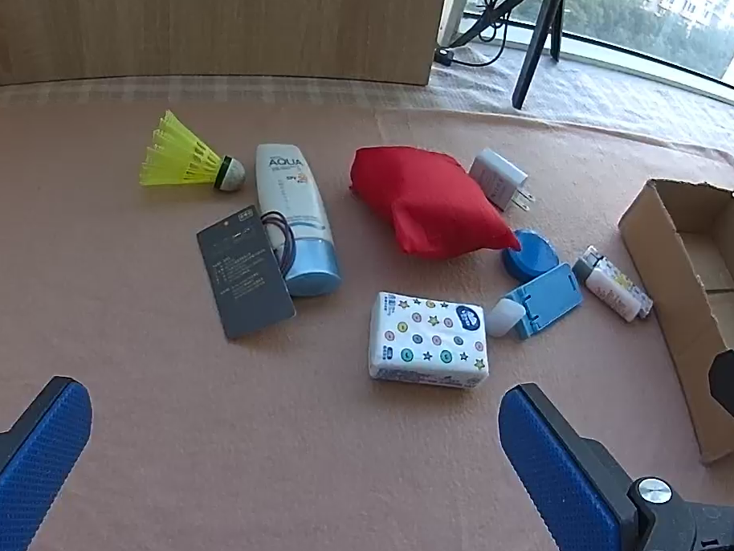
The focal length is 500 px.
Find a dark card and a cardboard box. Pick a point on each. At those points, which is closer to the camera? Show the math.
Dark card: pixel (250, 292), depth: about 32.3 cm
Cardboard box: pixel (715, 282), depth: about 37.6 cm
Compare the depths: 32.3 < 37.6
Closer to the camera: dark card
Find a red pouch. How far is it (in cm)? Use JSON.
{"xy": [438, 213], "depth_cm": 33.3}
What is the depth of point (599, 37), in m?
0.657
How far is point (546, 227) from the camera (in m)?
0.405
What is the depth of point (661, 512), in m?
0.055
